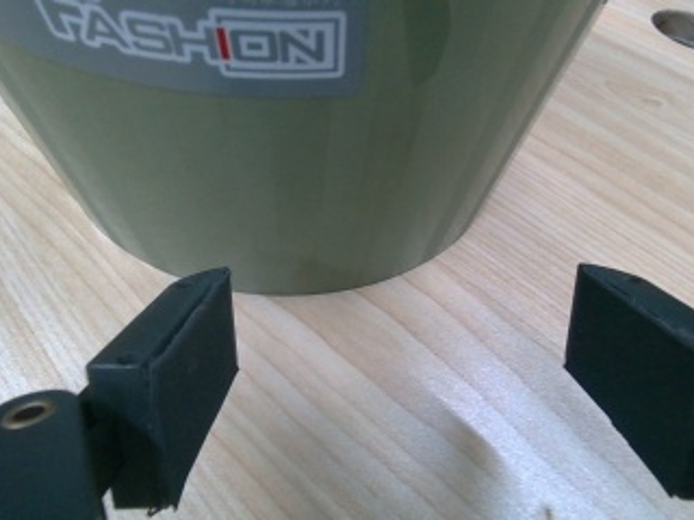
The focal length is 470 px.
Please report the distance between the lens and the spot at <183, 89>.
A) 8.2 cm
B) 11.6 cm
A
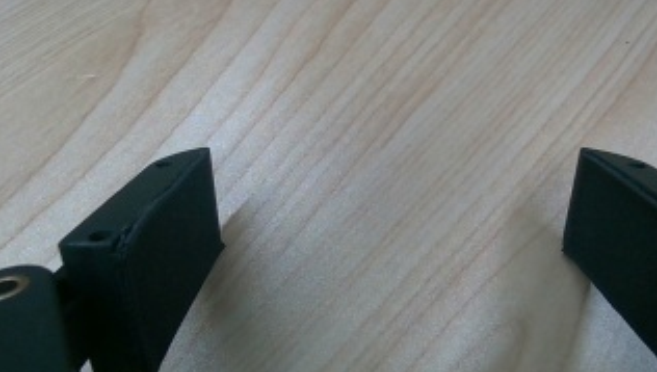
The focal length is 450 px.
Please report the distance between the lens and the spot at <647, 34>.
A) 12.5 cm
B) 26.3 cm
C) 55.4 cm
D) 116.6 cm
A
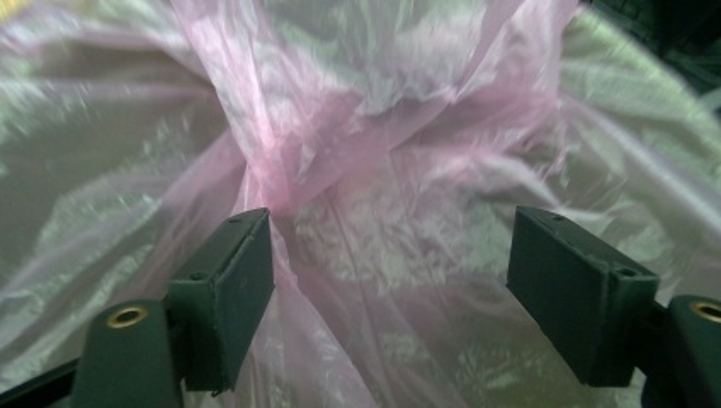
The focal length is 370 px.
Please report the distance between the lens and the spot at <597, 281>.
A) 1.7 cm
B) 3.4 cm
C) 0.8 cm
D) 6.9 cm
D
